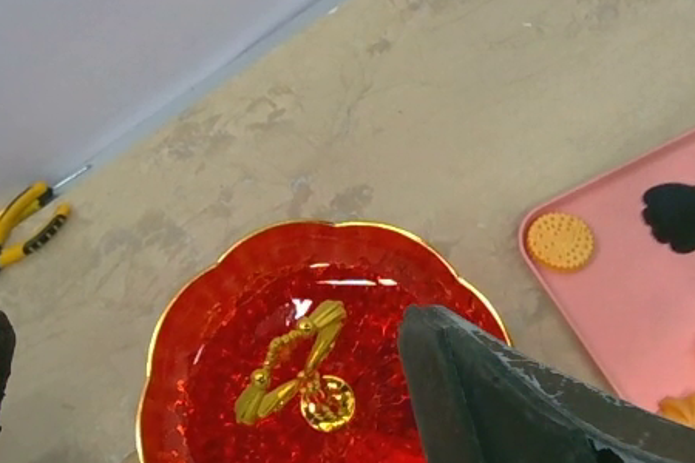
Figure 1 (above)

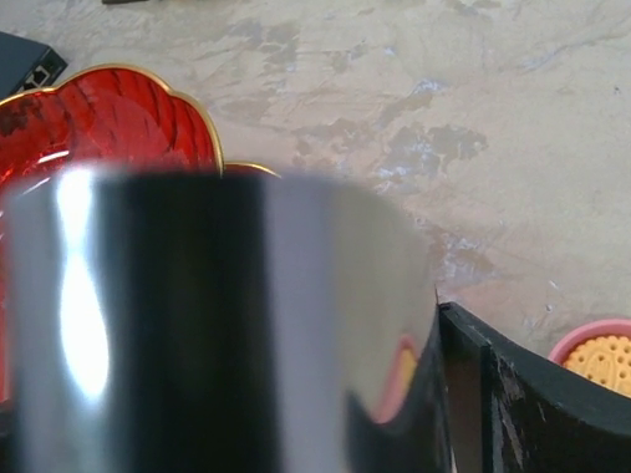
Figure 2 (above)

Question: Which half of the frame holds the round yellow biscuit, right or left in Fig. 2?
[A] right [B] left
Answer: [A] right

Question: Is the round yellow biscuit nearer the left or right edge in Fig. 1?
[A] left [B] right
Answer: [B] right

